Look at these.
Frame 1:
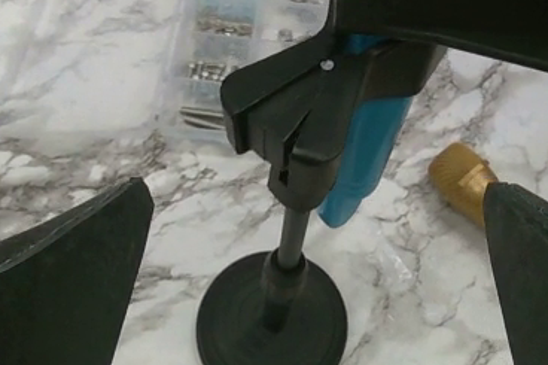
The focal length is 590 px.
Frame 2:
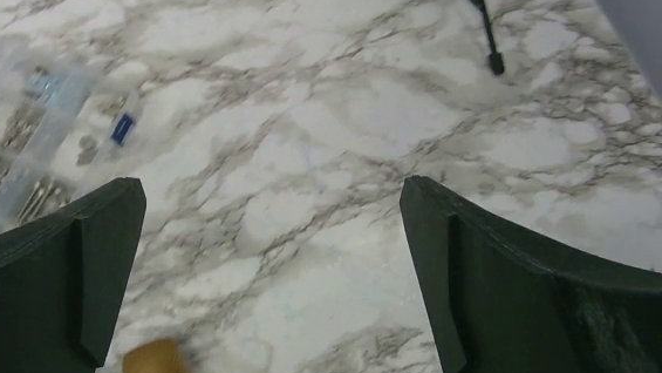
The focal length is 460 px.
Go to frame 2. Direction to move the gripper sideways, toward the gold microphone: left.
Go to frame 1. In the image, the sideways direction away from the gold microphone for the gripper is left.
